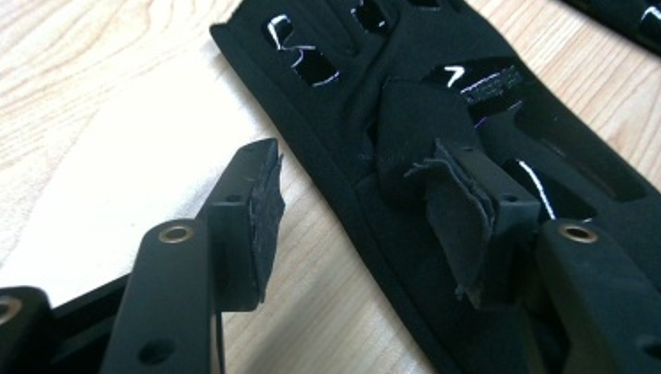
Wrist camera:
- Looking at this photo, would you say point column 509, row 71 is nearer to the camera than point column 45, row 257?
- nope
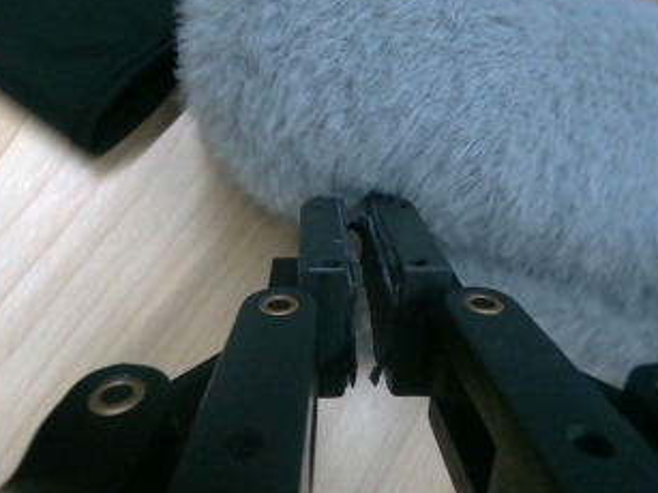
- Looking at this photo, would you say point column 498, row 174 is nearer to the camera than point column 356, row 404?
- yep
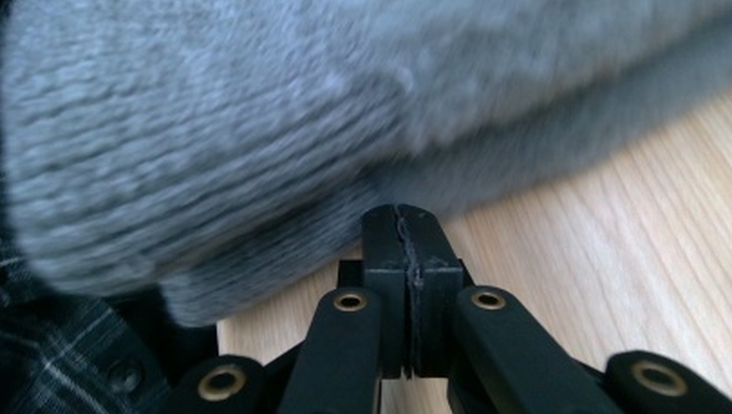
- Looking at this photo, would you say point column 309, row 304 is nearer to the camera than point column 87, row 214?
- nope
